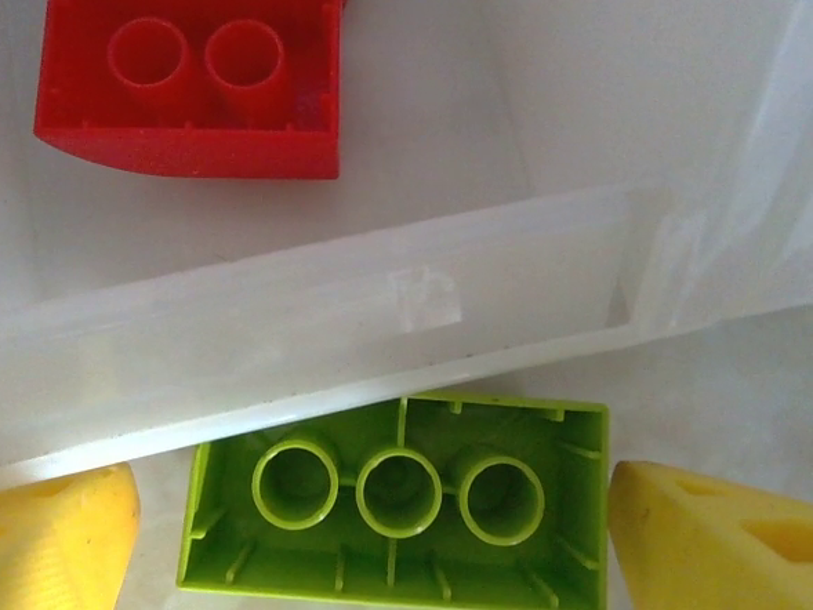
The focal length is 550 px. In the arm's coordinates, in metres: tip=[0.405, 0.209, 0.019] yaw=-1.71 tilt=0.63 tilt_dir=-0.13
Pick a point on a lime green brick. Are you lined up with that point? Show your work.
Lime green brick: pixel (399, 514)
Going straight down, the gripper lands at: (375, 489)
Gap right in the image ≈ 0.003 m
Gap up in the image ≈ -0.003 m
Image right, in the arm's axes = (cos(yaw), sin(yaw)) = (cos(-1.71), sin(-1.71)) = (-0.139, -0.990)
Image up, in the arm's axes = (-sin(yaw), cos(yaw)) = (0.990, -0.139)
Move = gap right × image right + gap up × image up = 0.003 × (-0.139, -0.990) + (-0.003) × (0.990, -0.139) = (-0.003, -0.003) m
Goal = tip + move = (0.405, 0.209) + (-0.003, -0.003) = (0.402, 0.206) m
Distance to move = √((-0.003)² + (-0.003)²) = 0.004 m
Lined up (within 0.02 m)? 0.004 < 0.02, so yes
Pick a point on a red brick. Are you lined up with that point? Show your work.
Red brick: pixel (192, 65)
Going straight down, the gripper lands at: (375, 489)
Gap right in the image ≈ -0.031 m
Gap up in the image ≈ 0.070 m
Image right, in the arm's axes = (cos(yaw), sin(yaw)) = (cos(-1.71), sin(-1.71)) = (-0.139, -0.990)
Image up, in the arm's axes = (-sin(yaw), cos(yaw)) = (0.990, -0.139)
Move = gap right × image right + gap up × image up = -0.031 × (-0.139, -0.990) + 0.070 × (0.990, -0.139) = (0.074, 0.021) m
Goal = tip + move = (0.405, 0.209) + (0.074, 0.021) = (0.479, 0.230) m
Distance to move = √(0.074² + 0.021²) = 0.077 m
Lined up (within 0.02 m)? 0.077 ≥ 0.02, so no
